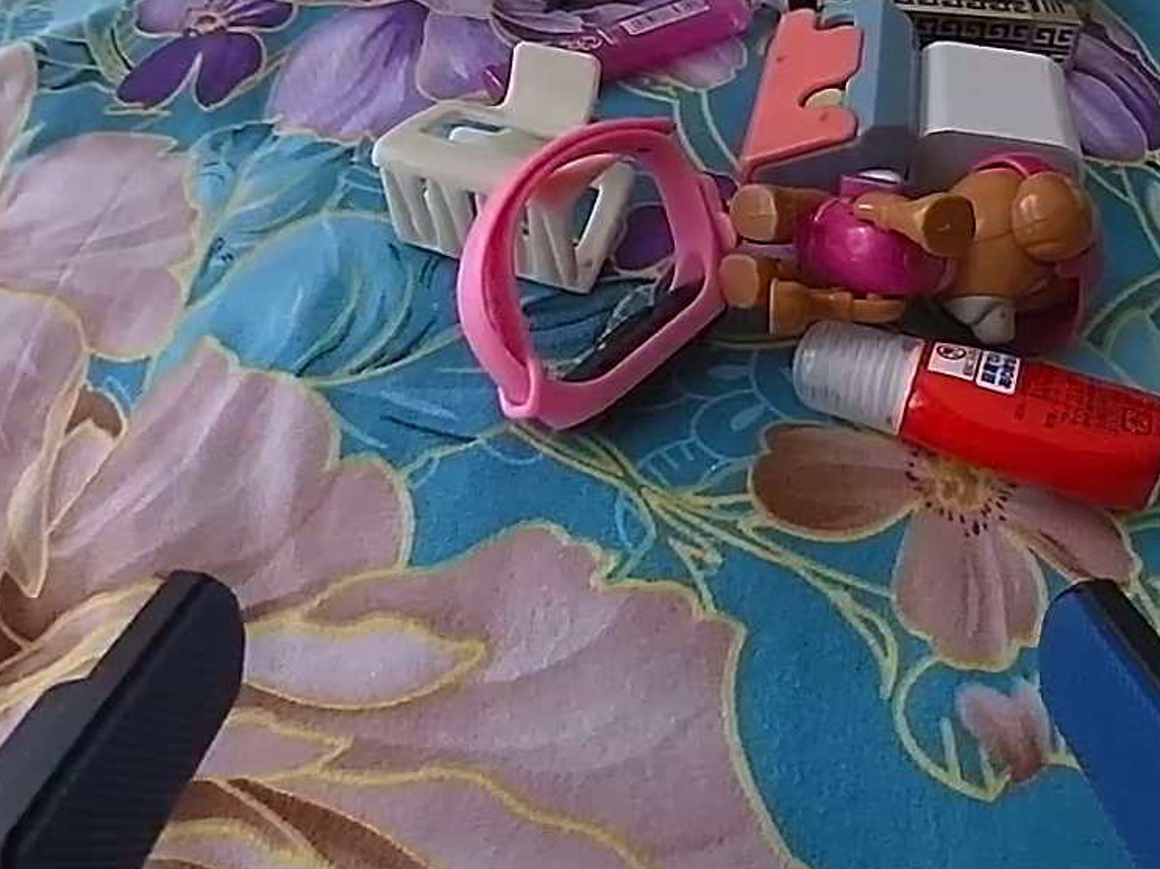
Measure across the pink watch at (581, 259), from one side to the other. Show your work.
True size ≈ 4.7 cm
Opposite edges: (514, 170), (661, 366)
Size in the image = √((661 − 514)² + (366 − 170)²) = 245 px
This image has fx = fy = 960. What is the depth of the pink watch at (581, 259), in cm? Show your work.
Distance from the camera = focal length × true size / size in the image = 960 × 4.7 / 245 = 18.4 cm
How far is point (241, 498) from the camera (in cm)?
18.4
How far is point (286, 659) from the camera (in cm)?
16.2
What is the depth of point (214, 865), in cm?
13.6
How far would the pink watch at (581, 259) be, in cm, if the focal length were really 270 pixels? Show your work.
Distance from the camera = focal length × true size / size in the image = 270 × 4.7 / 245 = 5.2 cm
